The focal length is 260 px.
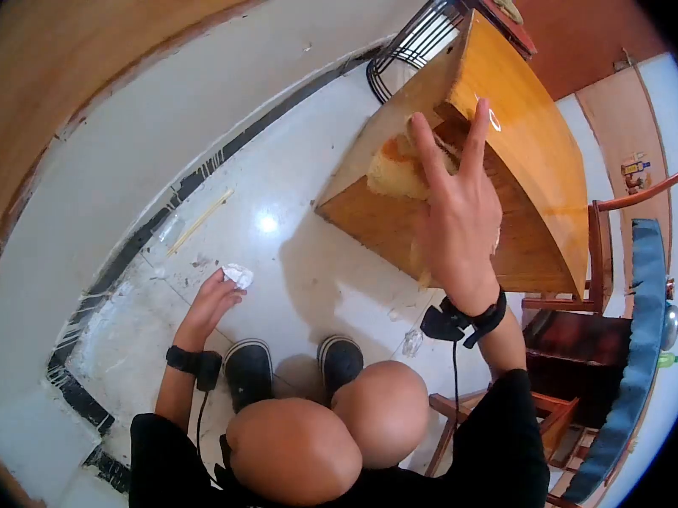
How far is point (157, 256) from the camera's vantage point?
19.52 inches

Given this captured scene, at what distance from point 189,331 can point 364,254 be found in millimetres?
478

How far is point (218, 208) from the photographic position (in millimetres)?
555

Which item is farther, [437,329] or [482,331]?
[437,329]

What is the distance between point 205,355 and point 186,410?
0.362 feet

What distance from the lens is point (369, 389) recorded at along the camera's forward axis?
252 millimetres

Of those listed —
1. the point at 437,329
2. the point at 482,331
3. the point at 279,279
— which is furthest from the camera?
the point at 279,279

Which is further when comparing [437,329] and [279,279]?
[279,279]

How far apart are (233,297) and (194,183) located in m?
0.283

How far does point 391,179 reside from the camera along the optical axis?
0.831 feet

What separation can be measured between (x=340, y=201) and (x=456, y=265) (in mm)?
319

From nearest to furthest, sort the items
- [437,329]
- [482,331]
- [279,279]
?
[482,331], [437,329], [279,279]

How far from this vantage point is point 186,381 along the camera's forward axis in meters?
0.338

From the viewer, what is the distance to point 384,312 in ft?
2.327

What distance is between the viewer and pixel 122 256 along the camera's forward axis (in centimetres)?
45.8

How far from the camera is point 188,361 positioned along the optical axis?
346 millimetres

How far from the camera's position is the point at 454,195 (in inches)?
7.61

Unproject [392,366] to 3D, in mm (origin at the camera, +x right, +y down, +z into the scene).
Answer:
(64, 131, 280)

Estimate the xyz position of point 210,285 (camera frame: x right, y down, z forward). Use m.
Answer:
(-0.213, 0.055, 0.396)

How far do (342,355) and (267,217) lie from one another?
1.223ft

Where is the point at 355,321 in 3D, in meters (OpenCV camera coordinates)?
(0.045, 0.178, 0.669)

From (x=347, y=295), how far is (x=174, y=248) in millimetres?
440
